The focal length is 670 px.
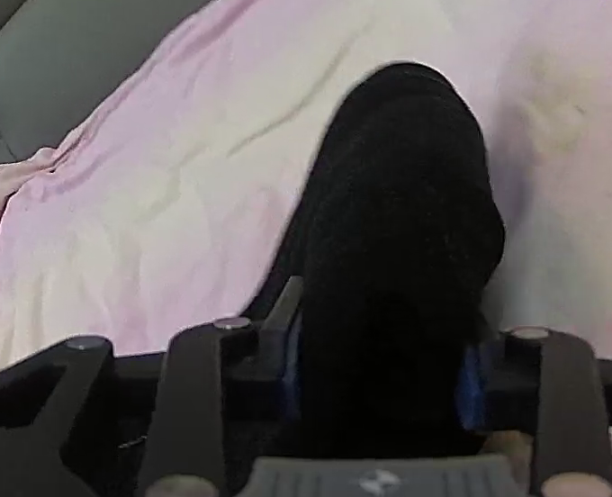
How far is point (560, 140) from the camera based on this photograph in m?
0.237

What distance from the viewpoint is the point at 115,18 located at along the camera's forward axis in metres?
1.107

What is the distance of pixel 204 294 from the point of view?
383mm

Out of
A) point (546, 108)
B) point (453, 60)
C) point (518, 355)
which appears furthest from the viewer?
point (453, 60)

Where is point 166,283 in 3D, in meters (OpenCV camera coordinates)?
(-0.089, 0.024, 0.428)

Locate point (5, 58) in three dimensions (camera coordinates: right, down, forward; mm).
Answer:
(-587, -339, 1172)

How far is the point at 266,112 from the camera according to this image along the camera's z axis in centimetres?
50.4

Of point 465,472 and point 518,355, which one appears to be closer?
point 465,472

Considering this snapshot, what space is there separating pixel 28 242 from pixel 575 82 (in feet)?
2.154

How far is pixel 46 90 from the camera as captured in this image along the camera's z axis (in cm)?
117.4

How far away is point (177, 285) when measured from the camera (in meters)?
0.415

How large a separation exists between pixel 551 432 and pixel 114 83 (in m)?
1.166

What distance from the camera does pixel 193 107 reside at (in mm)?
647

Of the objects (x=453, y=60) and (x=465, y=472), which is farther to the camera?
(x=453, y=60)

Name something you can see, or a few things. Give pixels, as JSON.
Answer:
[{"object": "pants", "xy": [400, 218]}]

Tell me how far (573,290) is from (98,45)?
43.39 inches

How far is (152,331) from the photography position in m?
0.396

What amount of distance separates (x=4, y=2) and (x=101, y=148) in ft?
1.965
